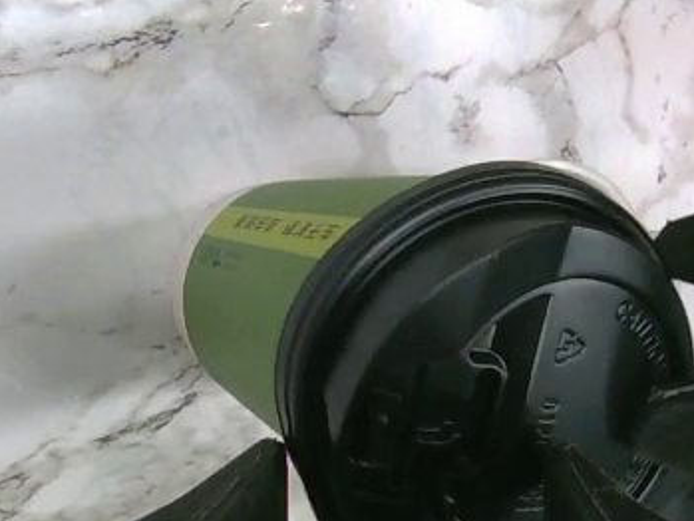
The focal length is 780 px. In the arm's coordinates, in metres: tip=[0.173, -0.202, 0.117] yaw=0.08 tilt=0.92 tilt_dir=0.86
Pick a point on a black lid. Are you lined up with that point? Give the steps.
Black lid: at (464, 368)
Spot straight below the gripper: (415, 455)
Gap right in the image ≈ 0.001 m
Gap up in the image ≈ 0.020 m
Image right, in the arm's axes = (cos(yaw), sin(yaw)) = (cos(0.08), sin(0.08)) = (0.997, 0.080)
Image up, in the arm's axes = (-sin(yaw), cos(yaw)) = (-0.080, 0.997)
Move = gap right × image right + gap up × image up = 0.001 × (0.997, 0.080) + 0.020 × (-0.080, 0.997) = (-0.001, 0.020) m
Target = tip + move = (0.173, -0.202) + (-0.001, 0.020) = (0.172, -0.182) m
Distance to move = √((-0.001)² + 0.020²) = 0.02002 m
Lined up (within 0.02 m)? 0.02002 ≥ 0.02, so no
